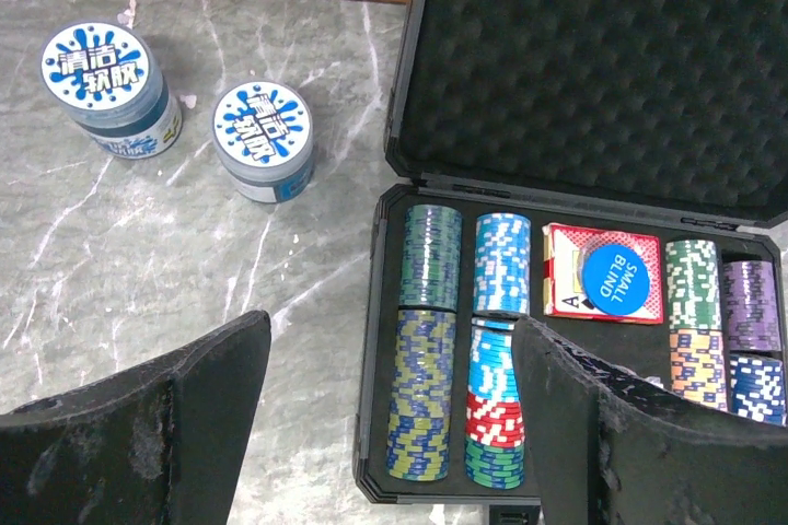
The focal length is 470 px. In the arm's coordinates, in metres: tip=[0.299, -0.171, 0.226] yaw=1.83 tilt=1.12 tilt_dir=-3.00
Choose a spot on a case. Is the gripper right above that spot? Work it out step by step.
Case: pixel (656, 117)
Where the gripper would land: (333, 349)
Gap right in the picture ~ 0.218 m
Gap up in the picture ~ 0.166 m
Picture right, in the arm's axes = (cos(yaw), sin(yaw)) = (cos(1.83), sin(1.83)) = (-0.256, 0.967)
Picture up, in the arm's axes = (-sin(yaw), cos(yaw)) = (-0.967, -0.256)
Move = gap right * picture right + gap up * picture up = 0.218 * (-0.256, 0.967) + 0.166 * (-0.967, -0.256) = (-0.216, 0.168) m
New position = tip + move = (0.299, -0.171) + (-0.216, 0.168) = (0.083, -0.003) m
Length of the move = sqrt((-0.216)**2 + 0.168**2) = 0.274 m
Lined up (within 0.02 m)? 0.274 >= 0.02, so no
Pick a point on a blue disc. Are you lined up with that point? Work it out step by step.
Blue disc: pixel (616, 279)
Where the gripper would land: (333, 349)
Gap right in the picture ~ 0.184 m
Gap up in the picture ~ 0.046 m
Picture right, in the arm's axes = (cos(yaw), sin(yaw)) = (cos(1.83), sin(1.83)) = (-0.256, 0.967)
Picture up, in the arm's axes = (-sin(yaw), cos(yaw)) = (-0.967, -0.256)
Move = gap right * picture right + gap up * picture up = 0.184 * (-0.256, 0.967) + 0.046 * (-0.967, -0.256) = (-0.092, 0.166) m
New position = tip + move = (0.299, -0.171) + (-0.092, 0.166) = (0.207, -0.005) m
Length of the move = sqrt((-0.092)**2 + 0.166**2) = 0.190 m
Lined up (within 0.02 m)? 0.190 >= 0.02, so no
